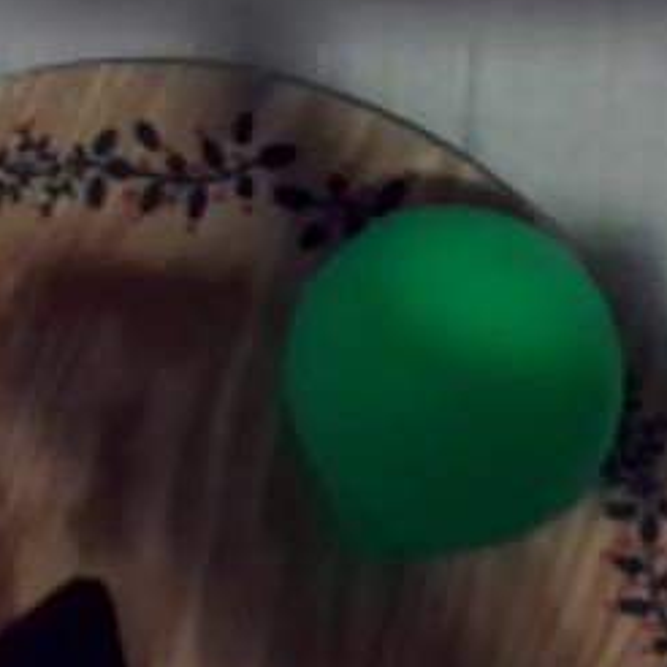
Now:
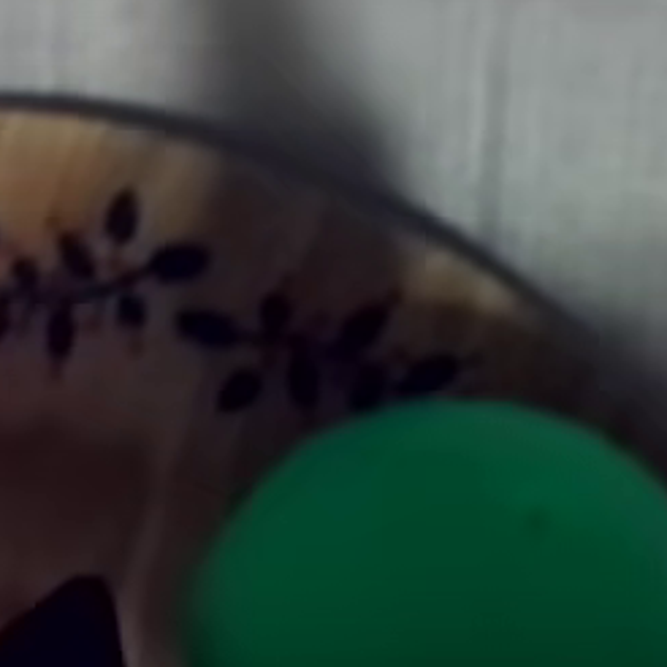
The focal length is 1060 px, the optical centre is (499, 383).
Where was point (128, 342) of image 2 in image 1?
[242, 208]
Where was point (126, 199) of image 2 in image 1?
[246, 117]
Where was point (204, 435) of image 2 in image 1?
[287, 269]
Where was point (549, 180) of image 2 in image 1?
[505, 111]
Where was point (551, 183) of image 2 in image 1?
[507, 113]
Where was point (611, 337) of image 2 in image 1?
[547, 210]
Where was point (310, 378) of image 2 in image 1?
[357, 228]
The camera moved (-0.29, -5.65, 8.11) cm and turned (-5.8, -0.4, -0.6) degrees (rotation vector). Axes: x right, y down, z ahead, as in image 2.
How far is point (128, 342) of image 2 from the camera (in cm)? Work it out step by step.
In image 1: (242, 208)
Lens distortion: too large to triangulate
Depth ≈ 14.2 cm
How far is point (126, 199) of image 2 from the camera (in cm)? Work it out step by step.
In image 1: (246, 117)
Lens distortion: too large to triangulate
Depth ≈ 13.4 cm
